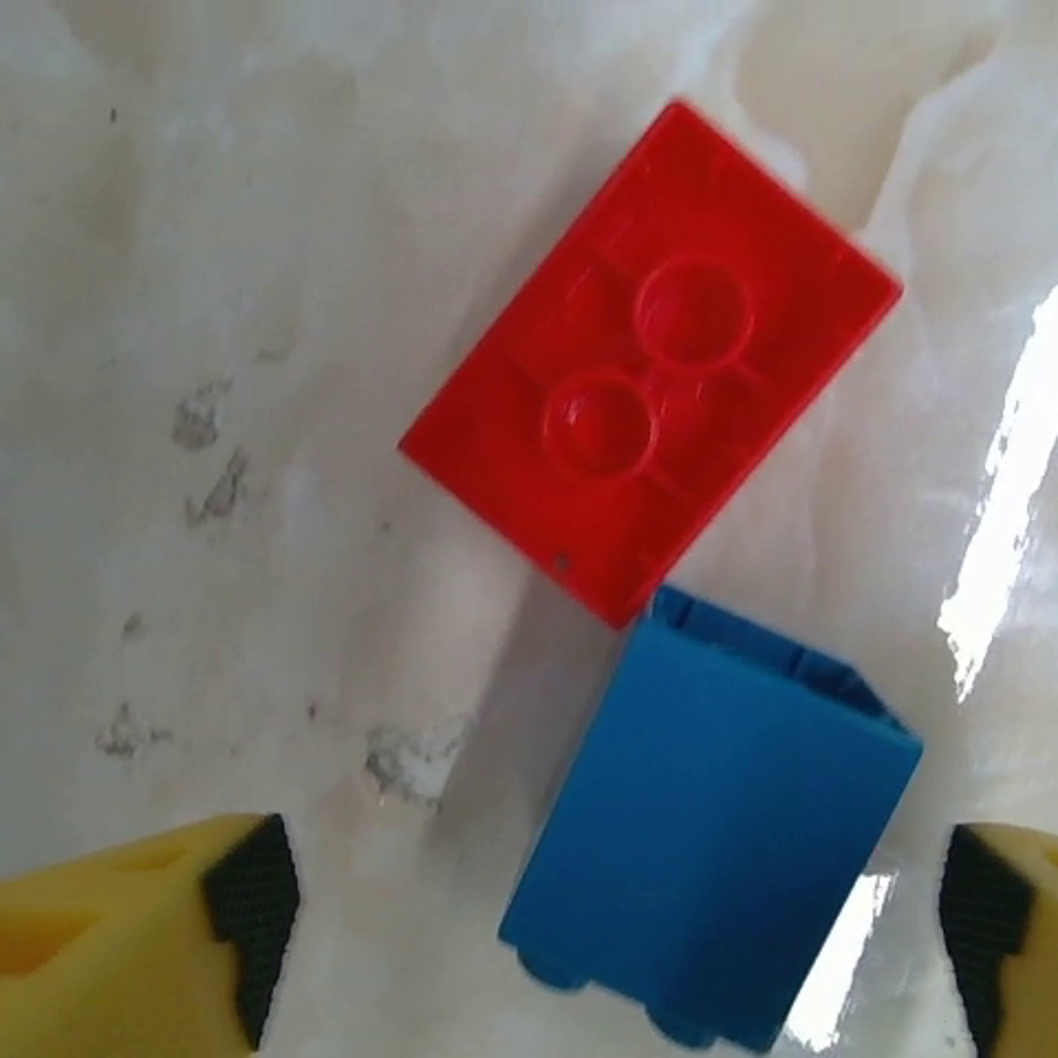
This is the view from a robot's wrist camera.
teleop here, will the loose blue brick fit between the pads at 6cm open? yes
What is the real-world size of the loose blue brick at its longest (centimeters)? I'd guess 4.6cm.
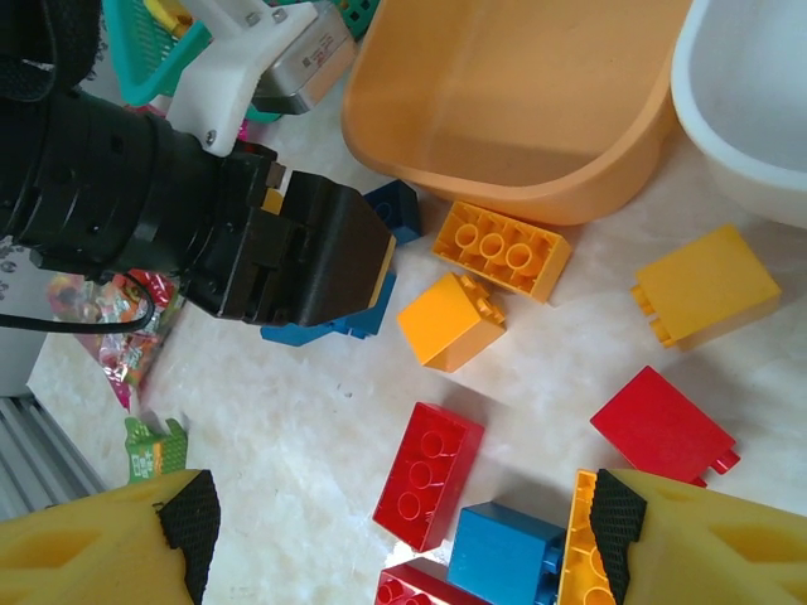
teleop here, will the red brick fit between the pads at 9cm open? yes
What is the real-world size of the red brick at its longest (centimeters)? I'd guess 6.6cm.
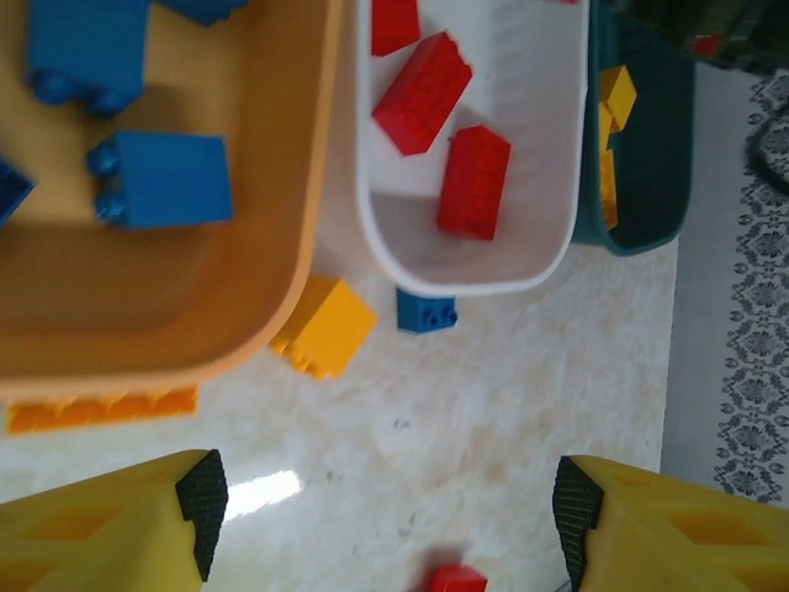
teleop here, will the orange tub held blue brick located at [167, 179] fit between the pads at 1.8cm open? no
